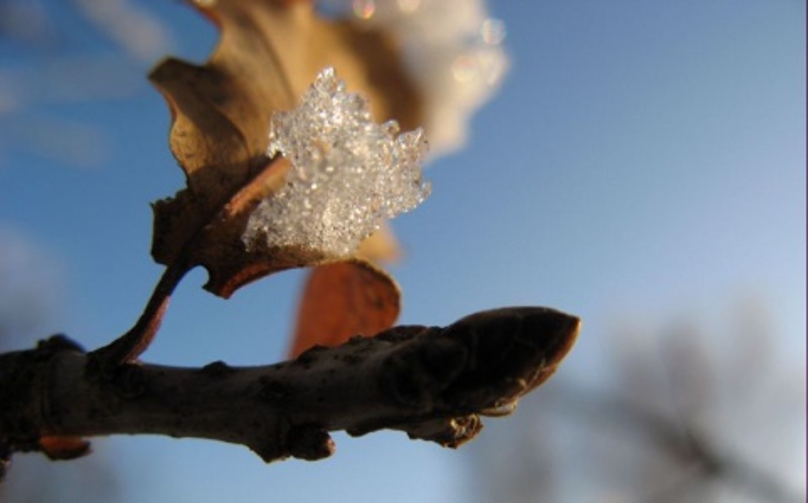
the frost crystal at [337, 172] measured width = 12 mm
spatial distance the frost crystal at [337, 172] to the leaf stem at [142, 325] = 20 mm
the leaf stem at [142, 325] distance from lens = 72 mm
